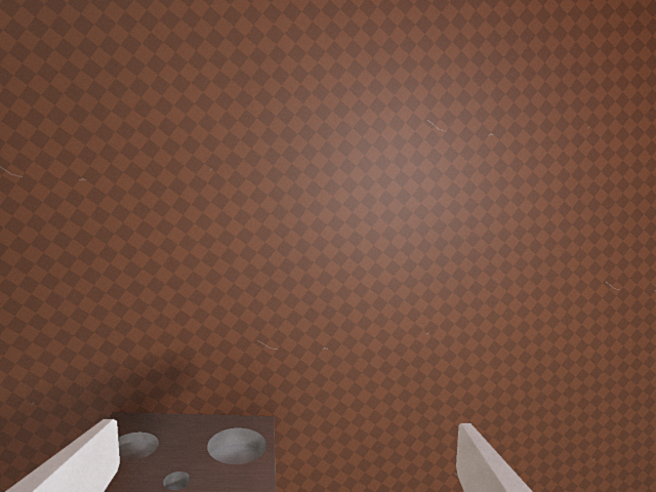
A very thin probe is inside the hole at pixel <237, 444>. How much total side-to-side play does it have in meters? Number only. 0.036
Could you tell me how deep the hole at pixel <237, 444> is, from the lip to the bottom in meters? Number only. 0.011
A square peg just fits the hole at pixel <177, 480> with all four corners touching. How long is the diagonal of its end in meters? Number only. 0.014
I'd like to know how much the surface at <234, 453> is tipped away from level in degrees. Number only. 90
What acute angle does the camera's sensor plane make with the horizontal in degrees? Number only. 12
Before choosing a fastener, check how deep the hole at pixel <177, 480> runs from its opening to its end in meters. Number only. 0.007
